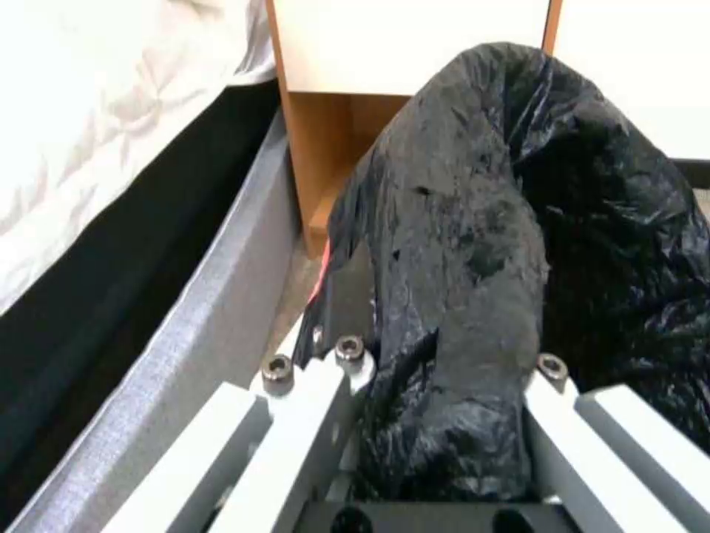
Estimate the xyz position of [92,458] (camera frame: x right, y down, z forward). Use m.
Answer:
(-0.260, 0.143, 0.352)

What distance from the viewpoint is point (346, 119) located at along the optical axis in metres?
0.86

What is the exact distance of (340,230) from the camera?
0.14 m

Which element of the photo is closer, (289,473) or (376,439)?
(289,473)

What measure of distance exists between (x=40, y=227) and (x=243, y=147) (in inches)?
13.54

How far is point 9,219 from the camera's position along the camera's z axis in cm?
26.9

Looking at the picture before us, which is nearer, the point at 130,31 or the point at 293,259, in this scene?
the point at 130,31

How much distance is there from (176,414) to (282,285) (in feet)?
0.98

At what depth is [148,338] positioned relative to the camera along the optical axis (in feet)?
1.42

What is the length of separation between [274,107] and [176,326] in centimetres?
38.3

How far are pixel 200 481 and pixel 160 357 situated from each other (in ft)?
1.32

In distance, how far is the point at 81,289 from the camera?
35.1 centimetres

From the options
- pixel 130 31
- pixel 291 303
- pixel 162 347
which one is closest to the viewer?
pixel 130 31

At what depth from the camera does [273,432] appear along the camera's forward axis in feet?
0.26

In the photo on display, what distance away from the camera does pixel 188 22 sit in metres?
0.38

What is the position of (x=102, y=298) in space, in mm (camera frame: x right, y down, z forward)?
(-264, 26, 373)

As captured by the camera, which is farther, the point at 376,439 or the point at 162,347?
the point at 162,347

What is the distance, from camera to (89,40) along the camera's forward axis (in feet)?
0.97

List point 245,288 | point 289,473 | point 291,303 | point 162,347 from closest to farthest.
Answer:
1. point 289,473
2. point 162,347
3. point 245,288
4. point 291,303

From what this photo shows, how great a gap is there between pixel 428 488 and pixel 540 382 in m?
0.04

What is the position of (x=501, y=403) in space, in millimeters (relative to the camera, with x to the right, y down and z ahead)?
(34, 24, 84)

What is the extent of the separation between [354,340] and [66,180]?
1.062ft

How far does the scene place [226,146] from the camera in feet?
1.83
